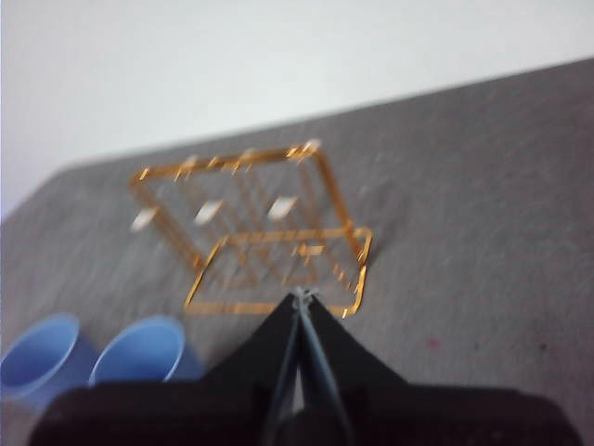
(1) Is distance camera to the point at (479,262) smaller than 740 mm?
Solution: Yes
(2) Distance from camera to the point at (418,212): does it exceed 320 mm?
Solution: Yes
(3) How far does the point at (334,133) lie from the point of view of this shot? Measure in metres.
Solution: 0.742 m.
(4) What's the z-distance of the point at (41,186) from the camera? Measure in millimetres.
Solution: Around 995 mm.
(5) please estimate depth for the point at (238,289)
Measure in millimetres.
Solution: That's 524 mm.
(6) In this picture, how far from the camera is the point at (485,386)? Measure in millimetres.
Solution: 345 mm or so.
